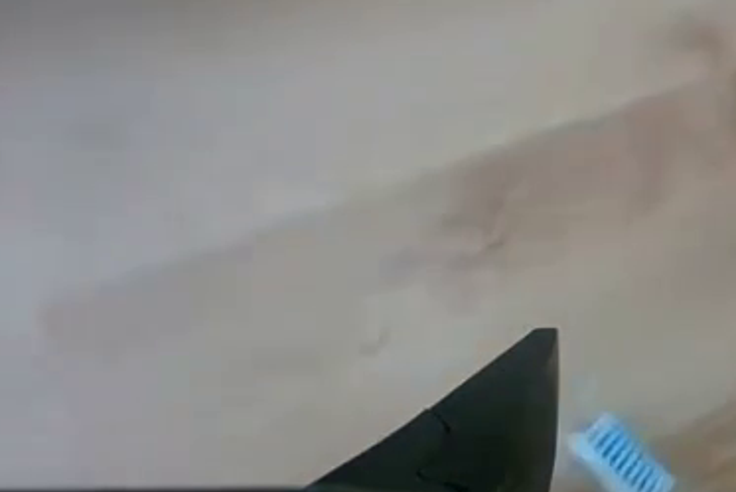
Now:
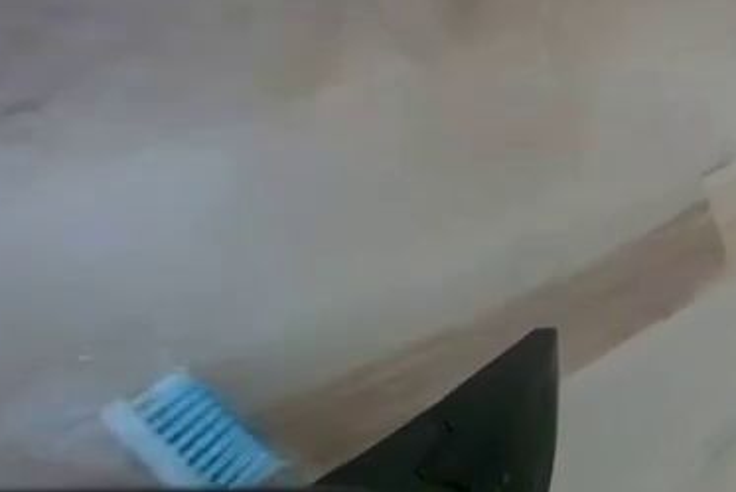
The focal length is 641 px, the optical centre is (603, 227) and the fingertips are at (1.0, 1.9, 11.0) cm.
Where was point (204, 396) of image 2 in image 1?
[625, 429]
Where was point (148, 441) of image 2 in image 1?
[599, 461]
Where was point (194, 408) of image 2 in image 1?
[621, 438]
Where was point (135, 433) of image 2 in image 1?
[591, 455]
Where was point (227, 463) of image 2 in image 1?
[645, 479]
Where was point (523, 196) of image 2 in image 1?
out of view
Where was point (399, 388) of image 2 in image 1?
out of view
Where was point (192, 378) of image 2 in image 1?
[617, 416]
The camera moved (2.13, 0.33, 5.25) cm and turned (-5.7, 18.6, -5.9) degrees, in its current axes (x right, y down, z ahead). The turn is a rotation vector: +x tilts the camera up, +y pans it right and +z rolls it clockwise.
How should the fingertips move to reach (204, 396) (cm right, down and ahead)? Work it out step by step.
Match in image 1: (625, 429)
Lens distortion: small
Without the rotation = (625, 429) rotated by (5.7, -18.6, 5.9) degrees = (395, 358)
Parallax in x = 395 - 204 = 191 px
Pixels from centre = 395 - 603 = -208 px
Depth = (focal length × move right - pixels from centre × move ahead) / parallax = (641 × 2.13 - (-208) × 5.25) / 191 = (1365.33 - (-1092)) / 191 = 2457.33 / 191 = 12.9 cm
Right of the camera = (x - centre x) × depth / focal length = (204 - 603) × 12.9 / 641 = -8.0 cm
Down from the camera = (y - centre y) × depth / focal length = (396 - 227) × 12.9 / 641 = 3.4 cm
Offset = (right, down, depth) - fingertips = (-8.0, 3.4, 12.9) - (1.0, 1.9, 11.0) = (-9.0, 1.5, 1.9) cm
Between the fingers? no
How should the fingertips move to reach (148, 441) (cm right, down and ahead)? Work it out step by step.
Match in image 1: (599, 461)
Lens distortion: small
Without the rotation = (599, 461) rotated by (5.7, -18.6, 5.9) degrees = (364, 390)
Parallax in x = 364 - 148 = 216 px
Pixels from centre = 364 - 603 = -239 px
Depth = (focal length × move right - pixels from centre × move ahead) / parallax = (641 × 2.13 - (-239) × 5.25) / 216 = (1365.33 - (-1254.75)) / 216 = 2620.08 / 216 = 12.1 cm
Right of the camera = (x - centre x) × depth / focal length = (148 - 603) × 12.1 / 641 = -8.6 cm
Down from the camera = (y - centre y) × depth / focal length = (441 - 227) × 12.1 / 641 = 4.0 cm
Offset = (right, down, depth) - fingertips = (-8.6, 4.0, 12.1) - (1.0, 1.9, 11.0) = (-9.6, 2.1, 1.1) cm
Between the fingers? no
